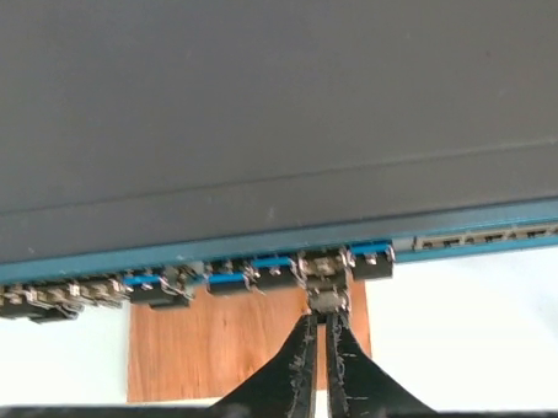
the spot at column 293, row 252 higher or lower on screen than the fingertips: Higher
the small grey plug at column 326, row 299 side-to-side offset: Right by 2 mm
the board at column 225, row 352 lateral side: Left
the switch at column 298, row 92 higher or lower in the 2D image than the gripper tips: Higher
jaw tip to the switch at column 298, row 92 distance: 71 mm
